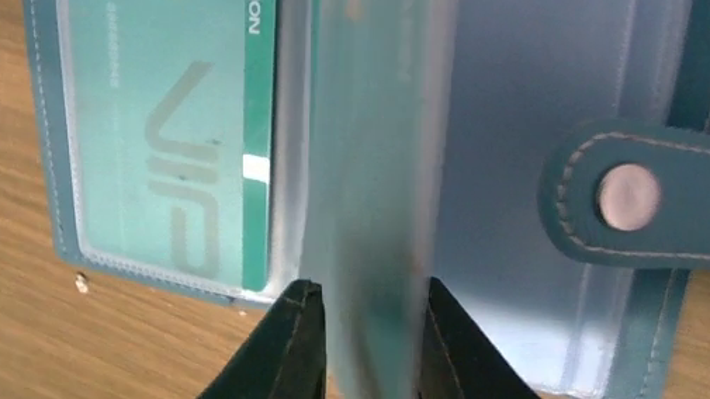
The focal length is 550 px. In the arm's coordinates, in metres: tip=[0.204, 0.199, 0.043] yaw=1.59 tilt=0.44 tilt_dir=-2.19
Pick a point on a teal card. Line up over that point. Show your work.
Teal card: pixel (169, 13)
Going straight down, the gripper lands at: (366, 309)
Error right in the image ≈ -0.053 m
Error up in the image ≈ 0.051 m
Image right, in the arm's axes = (cos(yaw), sin(yaw)) = (cos(1.59), sin(1.59)) = (-0.019, 1.000)
Image up, in the arm's axes = (-sin(yaw), cos(yaw)) = (-1.000, -0.019)
Move = error right × image right + error up × image up = -0.053 × (-0.019, 1.000) + 0.051 × (-1.000, -0.019) = (-0.050, -0.054) m
Goal = tip + move = (0.204, 0.199) + (-0.050, -0.054) = (0.154, 0.145) m
Length of the move = √((-0.050)² + (-0.054)²) = 0.074 m
Lined up already (within 0.02 m)? 0.074 ≥ 0.02, so no
